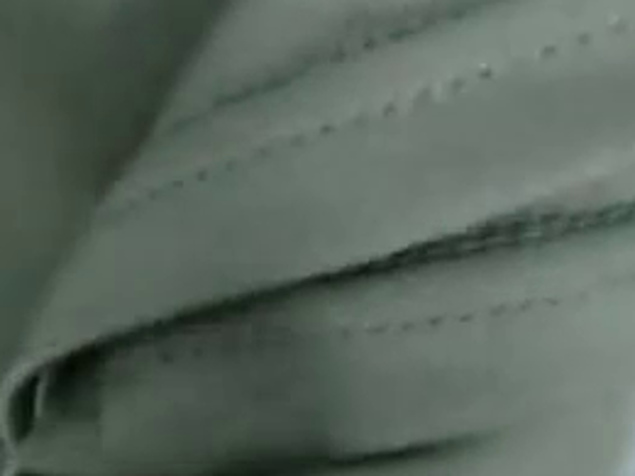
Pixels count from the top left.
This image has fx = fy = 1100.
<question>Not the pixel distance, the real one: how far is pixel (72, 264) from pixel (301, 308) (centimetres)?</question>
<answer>2.5 cm</answer>
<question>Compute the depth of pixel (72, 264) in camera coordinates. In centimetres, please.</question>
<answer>11.5 cm</answer>
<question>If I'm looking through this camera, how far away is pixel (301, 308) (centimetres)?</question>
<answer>11.2 cm</answer>
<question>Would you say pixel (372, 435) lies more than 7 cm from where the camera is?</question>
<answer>Yes</answer>
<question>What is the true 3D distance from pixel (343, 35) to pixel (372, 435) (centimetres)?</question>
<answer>4.1 cm</answer>
